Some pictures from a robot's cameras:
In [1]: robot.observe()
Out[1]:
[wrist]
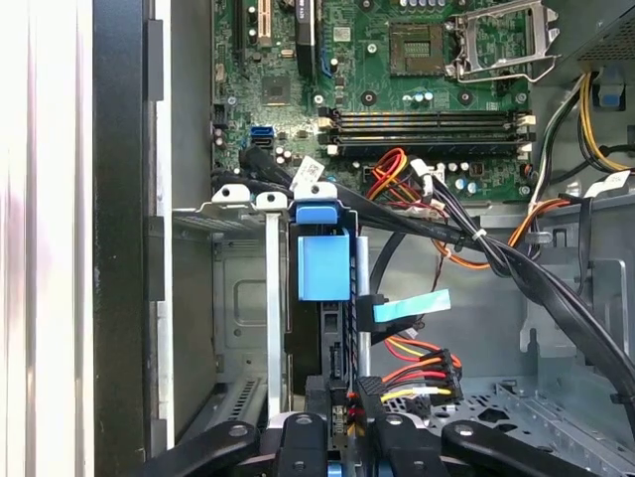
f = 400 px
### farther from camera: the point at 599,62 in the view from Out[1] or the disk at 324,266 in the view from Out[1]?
point at 599,62 in the view from Out[1]

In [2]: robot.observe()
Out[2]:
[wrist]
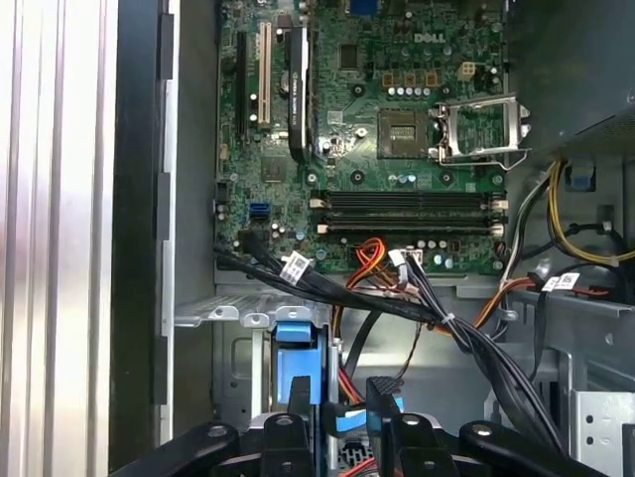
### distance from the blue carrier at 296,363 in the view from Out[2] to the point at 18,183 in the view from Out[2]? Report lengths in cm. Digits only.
33.1

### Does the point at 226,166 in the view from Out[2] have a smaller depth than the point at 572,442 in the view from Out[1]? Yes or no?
No

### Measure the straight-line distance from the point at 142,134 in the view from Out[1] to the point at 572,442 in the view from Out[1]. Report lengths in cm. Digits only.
26.6

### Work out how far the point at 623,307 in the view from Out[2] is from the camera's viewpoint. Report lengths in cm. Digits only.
19.8

